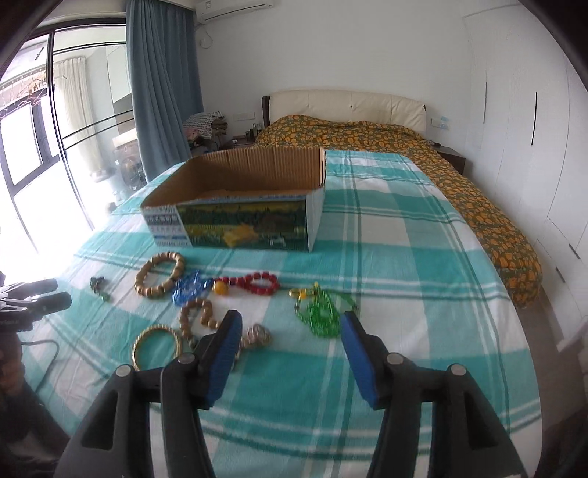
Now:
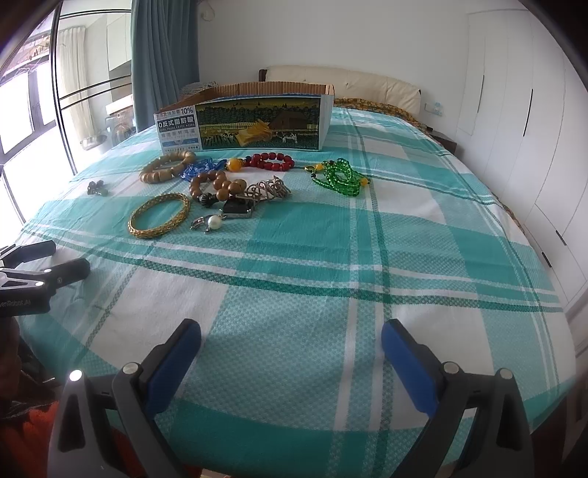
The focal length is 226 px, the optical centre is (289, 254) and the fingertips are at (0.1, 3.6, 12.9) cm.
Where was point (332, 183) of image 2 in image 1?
[314, 322]
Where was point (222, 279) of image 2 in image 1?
[214, 433]
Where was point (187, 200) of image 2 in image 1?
[178, 338]
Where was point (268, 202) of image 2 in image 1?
[250, 351]
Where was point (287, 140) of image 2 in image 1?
[275, 243]
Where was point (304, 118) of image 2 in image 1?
[290, 221]
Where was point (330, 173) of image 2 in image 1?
[312, 310]
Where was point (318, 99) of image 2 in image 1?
[303, 201]
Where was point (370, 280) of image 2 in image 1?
[327, 444]
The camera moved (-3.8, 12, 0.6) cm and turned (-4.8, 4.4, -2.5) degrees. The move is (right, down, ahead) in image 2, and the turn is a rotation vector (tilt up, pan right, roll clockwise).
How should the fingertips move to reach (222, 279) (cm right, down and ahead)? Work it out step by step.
Match in image 1: (214, 433)
Lens distortion: too large to triangulate
Depth by eye ≈ 13.9 cm
Right of the camera ≈ -4.3 cm
Down from the camera ≈ 1.6 cm
Offset = (right, down, depth) - fingertips = (-4.3, 1.6, 13.9) - (0.1, 3.6, 12.9) = (-4.4, -2.0, 1.0) cm
Between the fingers? maybe
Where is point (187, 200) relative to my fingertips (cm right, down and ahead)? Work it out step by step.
Match in image 1: (178, 338)
Lens distortion: too large to triangulate
Depth by eye ≈ 19.3 cm
Right of the camera ≈ -9.6 cm
Down from the camera ≈ -5.0 cm
Offset = (right, down, depth) - fingertips = (-9.6, -5.0, 19.3) - (0.1, 3.6, 12.9) = (-9.7, -8.6, 6.4) cm
Between the fingers? no
